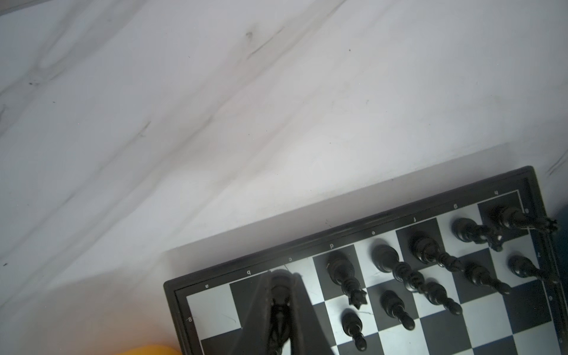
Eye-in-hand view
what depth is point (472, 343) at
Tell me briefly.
Looking through the camera, point (472, 343) is about 6.5 in away.
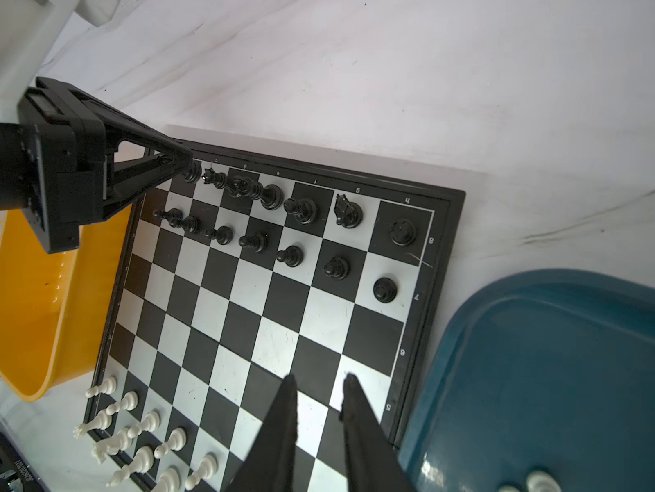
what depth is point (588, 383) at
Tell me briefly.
Looking through the camera, point (588, 383) is about 6.5 in away.
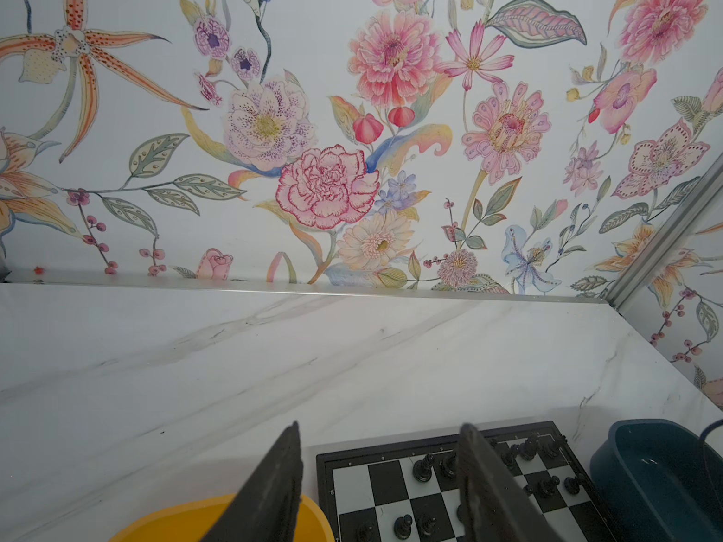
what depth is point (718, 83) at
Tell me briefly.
Looking through the camera, point (718, 83) is about 19.2 in away.
